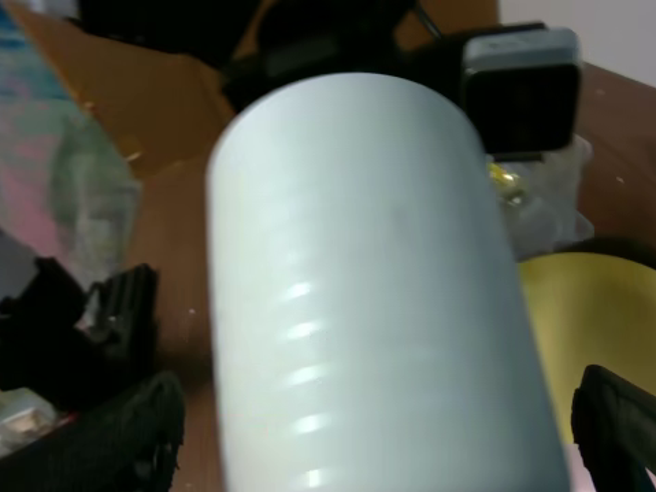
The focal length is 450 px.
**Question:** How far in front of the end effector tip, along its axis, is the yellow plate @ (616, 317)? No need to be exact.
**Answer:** 229 millimetres

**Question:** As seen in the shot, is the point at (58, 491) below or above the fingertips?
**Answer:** below

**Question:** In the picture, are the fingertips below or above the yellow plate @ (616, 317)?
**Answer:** below

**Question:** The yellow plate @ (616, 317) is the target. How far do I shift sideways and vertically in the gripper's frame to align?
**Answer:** right by 196 millimetres; down by 130 millimetres

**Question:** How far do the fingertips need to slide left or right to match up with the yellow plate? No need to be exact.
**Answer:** right by 196 millimetres

